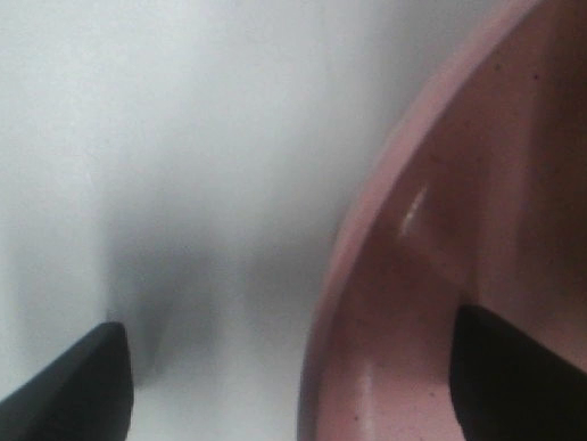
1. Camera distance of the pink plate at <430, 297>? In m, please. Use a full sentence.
Relative to the camera, the pink plate at <430, 297> sits at a depth of 0.119 m.
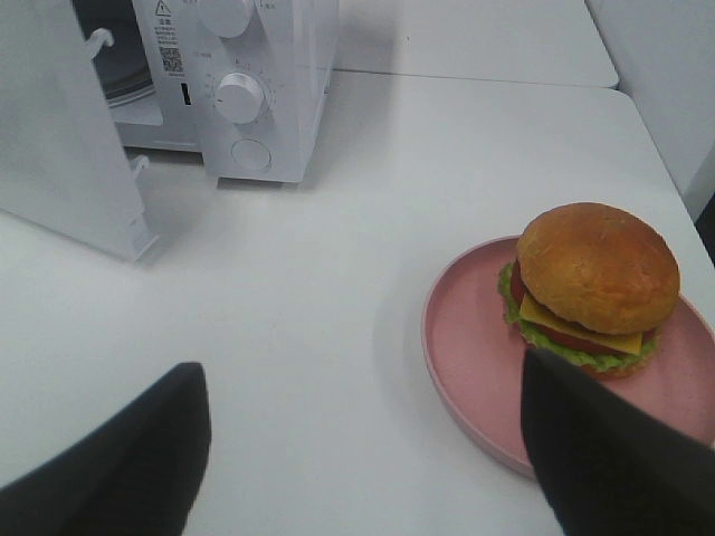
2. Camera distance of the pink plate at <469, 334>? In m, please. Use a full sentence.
Relative to the camera, the pink plate at <469, 334> sits at a depth of 0.425 m.
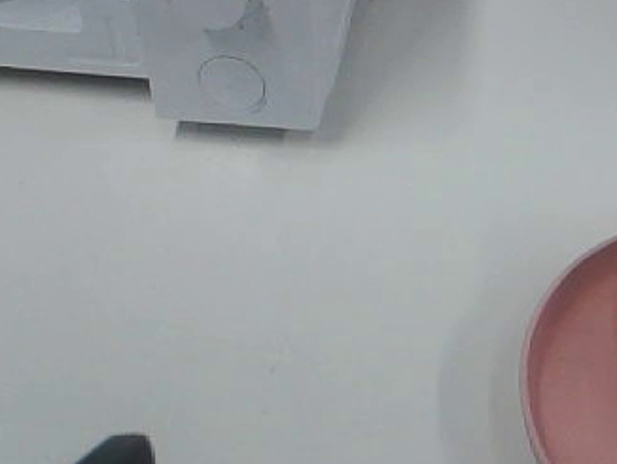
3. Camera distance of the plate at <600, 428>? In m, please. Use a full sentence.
Relative to the camera, the plate at <600, 428> sits at a depth of 0.397 m.
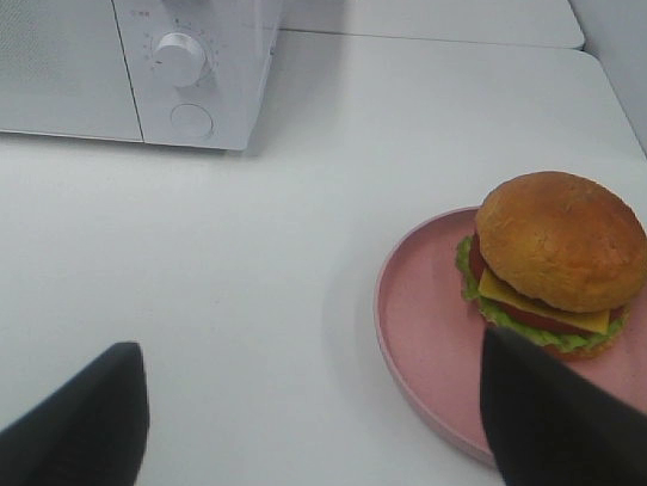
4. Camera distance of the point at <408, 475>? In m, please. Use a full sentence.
Relative to the camera, the point at <408, 475> sits at a depth of 0.360 m.
